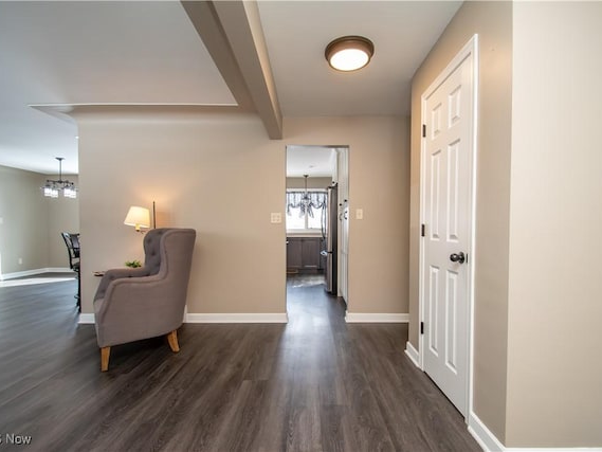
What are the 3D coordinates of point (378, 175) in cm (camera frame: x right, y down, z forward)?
(88, -58, 308)

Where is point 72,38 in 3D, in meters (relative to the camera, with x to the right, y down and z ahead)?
(-1.52, -1.25, 1.89)

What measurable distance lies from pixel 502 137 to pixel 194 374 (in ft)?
7.81

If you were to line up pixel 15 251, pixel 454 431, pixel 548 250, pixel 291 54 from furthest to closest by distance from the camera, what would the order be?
1. pixel 15 251
2. pixel 291 54
3. pixel 454 431
4. pixel 548 250

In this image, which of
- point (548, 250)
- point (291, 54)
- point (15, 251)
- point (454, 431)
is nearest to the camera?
point (548, 250)

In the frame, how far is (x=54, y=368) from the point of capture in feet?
7.05

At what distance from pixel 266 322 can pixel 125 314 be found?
1.41m

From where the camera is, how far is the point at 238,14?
1252 mm

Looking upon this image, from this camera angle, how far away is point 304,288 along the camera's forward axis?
4.81 meters

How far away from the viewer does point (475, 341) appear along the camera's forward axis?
1.37 meters

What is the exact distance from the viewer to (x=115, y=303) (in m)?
2.09

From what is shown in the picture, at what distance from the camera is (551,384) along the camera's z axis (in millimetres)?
1155

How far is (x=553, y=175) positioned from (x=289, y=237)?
5.53 m

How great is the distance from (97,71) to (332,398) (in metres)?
2.99

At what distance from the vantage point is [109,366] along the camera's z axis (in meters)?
2.17

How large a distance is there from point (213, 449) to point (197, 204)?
2.37 meters

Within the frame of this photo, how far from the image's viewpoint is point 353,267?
10.2 ft

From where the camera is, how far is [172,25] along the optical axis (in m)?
1.75

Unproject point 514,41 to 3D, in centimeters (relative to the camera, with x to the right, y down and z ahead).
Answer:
(91, -78, 113)

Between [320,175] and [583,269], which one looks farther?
[320,175]

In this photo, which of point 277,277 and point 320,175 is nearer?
point 277,277

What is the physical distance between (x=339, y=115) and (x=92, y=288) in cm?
341

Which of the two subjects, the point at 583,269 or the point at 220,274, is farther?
the point at 220,274
